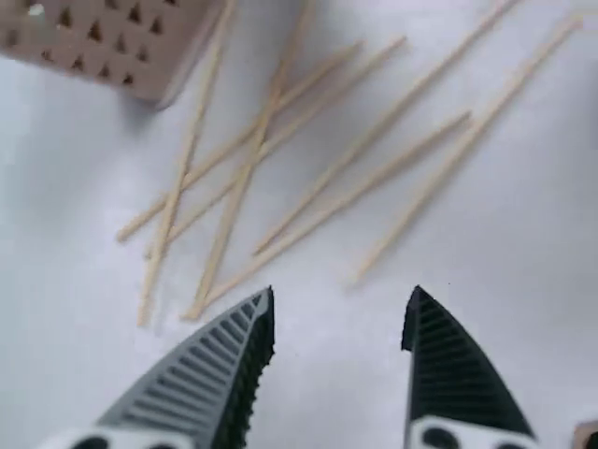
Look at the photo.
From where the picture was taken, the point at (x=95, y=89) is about 26.3 centimetres away.
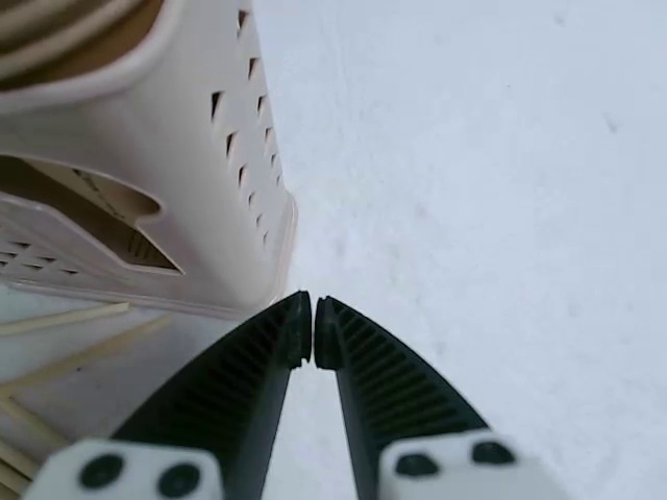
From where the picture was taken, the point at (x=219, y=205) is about 13.0 centimetres away.
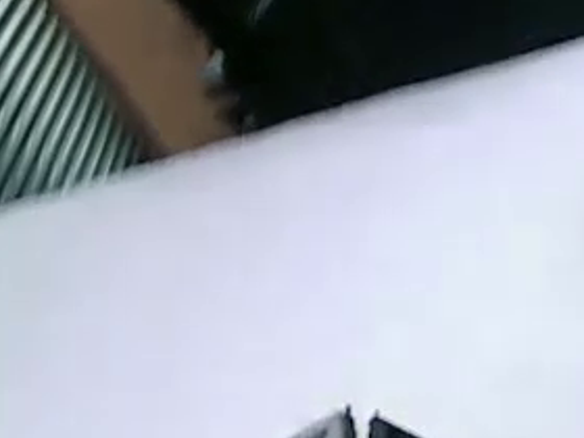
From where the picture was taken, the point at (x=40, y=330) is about 47.7 centimetres away.
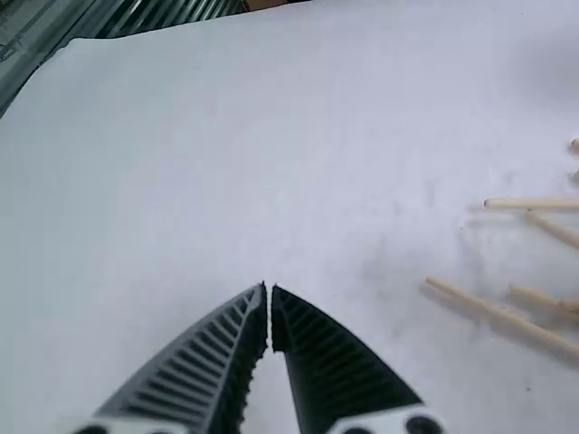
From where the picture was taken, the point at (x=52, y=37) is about 55.7 centimetres away.
